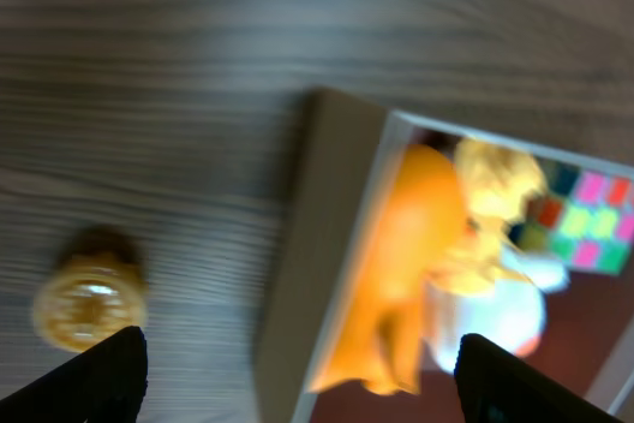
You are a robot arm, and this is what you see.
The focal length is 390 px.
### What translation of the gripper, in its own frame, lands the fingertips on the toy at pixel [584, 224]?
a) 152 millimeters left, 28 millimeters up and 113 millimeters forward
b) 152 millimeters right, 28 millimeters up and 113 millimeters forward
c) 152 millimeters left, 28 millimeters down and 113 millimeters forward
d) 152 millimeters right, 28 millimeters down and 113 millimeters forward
d

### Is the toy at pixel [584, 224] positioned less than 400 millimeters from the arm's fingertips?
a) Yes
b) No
a

